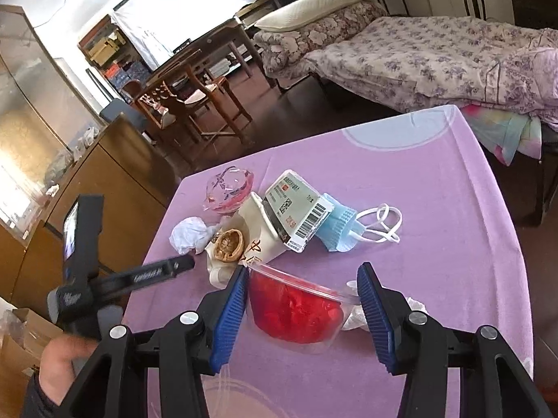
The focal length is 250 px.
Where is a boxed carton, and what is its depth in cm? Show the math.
Pixel: (300, 210)
Endpoints: (276, 230), (312, 187)
Size in the image = √((312 - 276)² + (230 - 187)²) = 56 px
True size ≈ 4.4 cm
Distance = focal length × true size / size in the image = 250 × 4.4 / 56 = 19.6 cm
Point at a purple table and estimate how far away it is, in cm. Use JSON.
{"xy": [446, 206], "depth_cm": 18.8}
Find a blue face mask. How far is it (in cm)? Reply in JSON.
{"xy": [340, 227], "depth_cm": 17.9}
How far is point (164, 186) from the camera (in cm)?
130.9
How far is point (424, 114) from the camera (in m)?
0.269
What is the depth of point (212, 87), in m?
1.257
